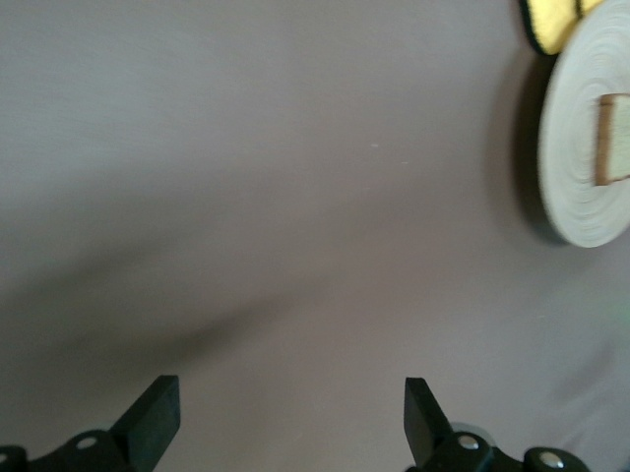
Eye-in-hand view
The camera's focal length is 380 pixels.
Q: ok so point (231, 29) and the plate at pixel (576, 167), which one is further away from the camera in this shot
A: the plate at pixel (576, 167)
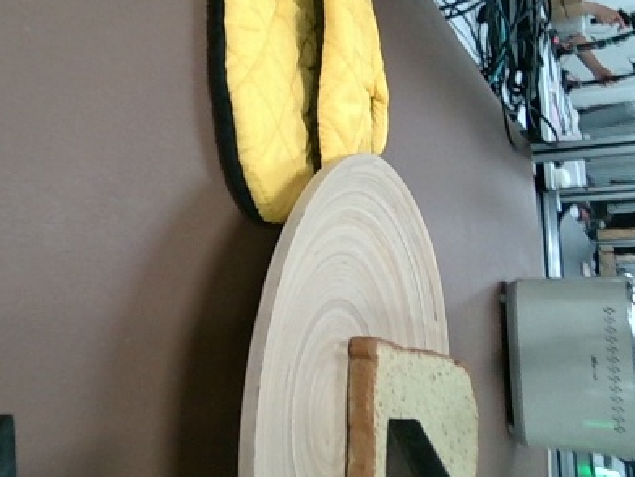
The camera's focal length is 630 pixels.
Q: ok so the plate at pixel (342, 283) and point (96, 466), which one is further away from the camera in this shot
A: the plate at pixel (342, 283)
